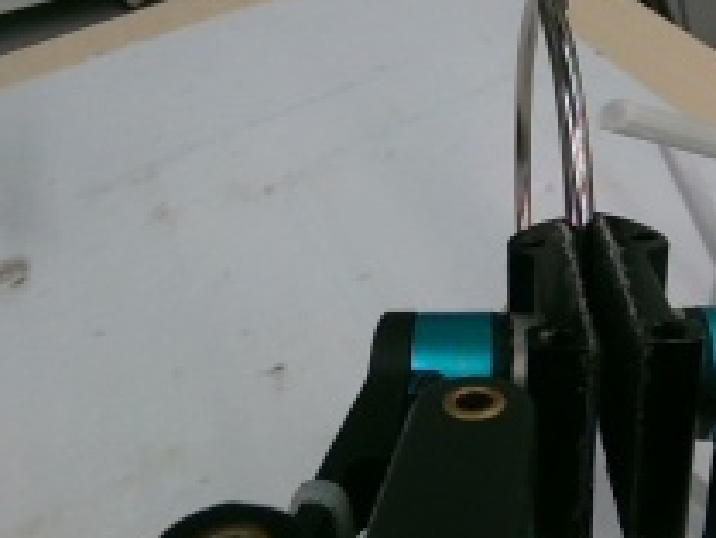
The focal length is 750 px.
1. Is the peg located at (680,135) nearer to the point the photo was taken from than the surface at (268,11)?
Yes.
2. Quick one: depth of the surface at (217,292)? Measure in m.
Looks like 0.354 metres.
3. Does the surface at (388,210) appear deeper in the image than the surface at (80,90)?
No.
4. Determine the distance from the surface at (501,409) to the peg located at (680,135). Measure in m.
Best guess: 0.098 metres.
